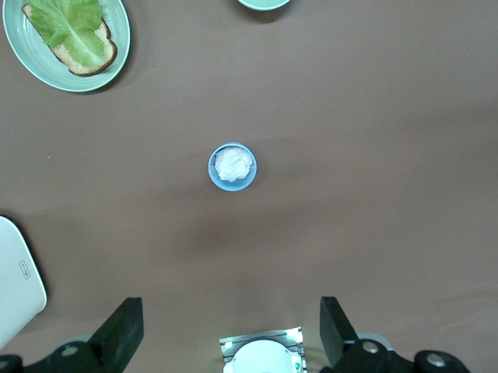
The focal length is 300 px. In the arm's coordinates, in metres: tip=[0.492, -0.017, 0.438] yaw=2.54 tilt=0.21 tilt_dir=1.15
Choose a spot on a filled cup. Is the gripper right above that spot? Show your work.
Filled cup: pixel (232, 165)
Where the gripper would land: (237, 161)
Error right in the image ≈ -0.009 m
Error up in the image ≈ -0.007 m
Image right, in the arm's axes = (cos(yaw), sin(yaw)) = (cos(2.54), sin(2.54)) = (-0.824, 0.566)
Image up, in the arm's axes = (-sin(yaw), cos(yaw)) = (-0.566, -0.824)
Move = error right · image right + error up · image up = -0.009 · (-0.824, 0.566) + (-0.007) · (-0.566, -0.824) = (0.011, 0.001) m
Goal = tip + move = (0.492, -0.017) + (0.011, 0.001) = (0.503, -0.016) m
Distance to move = √(0.011² + 0.001²) = 0.011 m
Lined up (within 0.02 m)? 0.011 < 0.02, so yes
